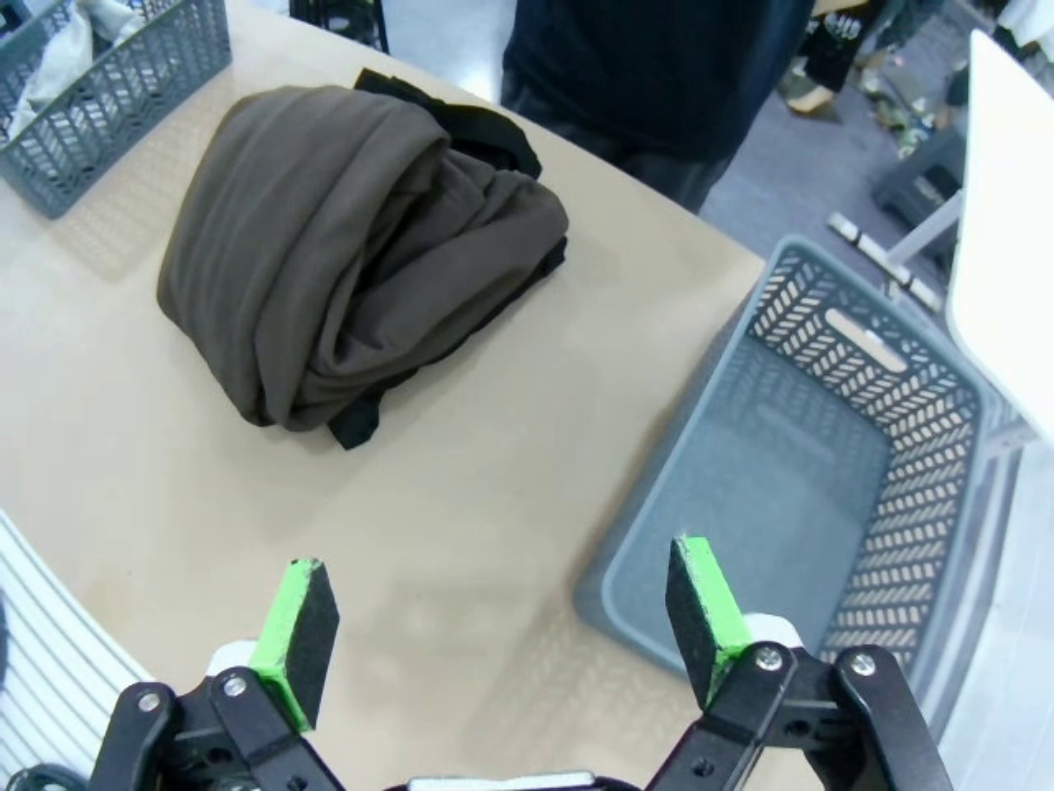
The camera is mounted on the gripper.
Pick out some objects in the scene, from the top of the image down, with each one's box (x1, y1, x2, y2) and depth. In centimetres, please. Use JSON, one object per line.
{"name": "gray plastic basket", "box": [0, 0, 231, 218], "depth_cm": 45.9}
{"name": "dark brown folded cloth", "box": [158, 87, 568, 430], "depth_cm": 31.1}
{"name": "gray plastic basket", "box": [575, 239, 985, 694], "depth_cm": 48.1}

